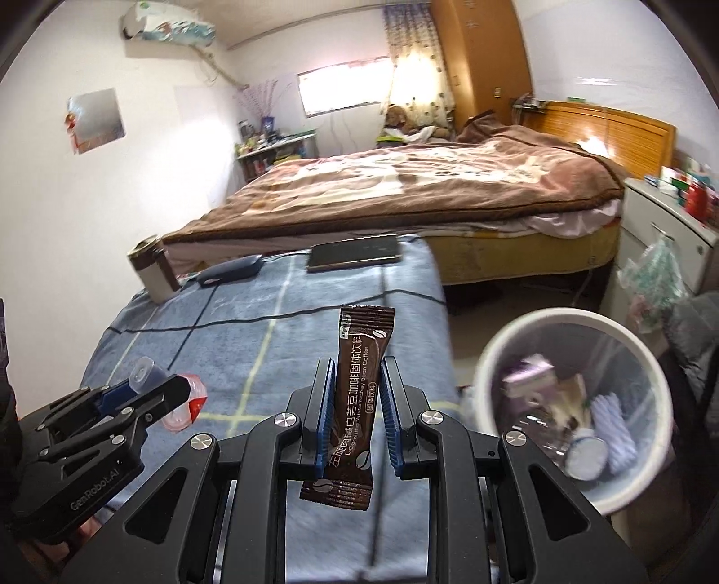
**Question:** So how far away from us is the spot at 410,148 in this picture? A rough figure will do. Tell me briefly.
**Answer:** Depth: 6 feet.

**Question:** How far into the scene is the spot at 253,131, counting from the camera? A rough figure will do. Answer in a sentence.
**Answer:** It's roughly 8 feet from the lens.

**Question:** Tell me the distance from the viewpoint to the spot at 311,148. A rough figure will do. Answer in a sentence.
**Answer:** That's 8 feet.

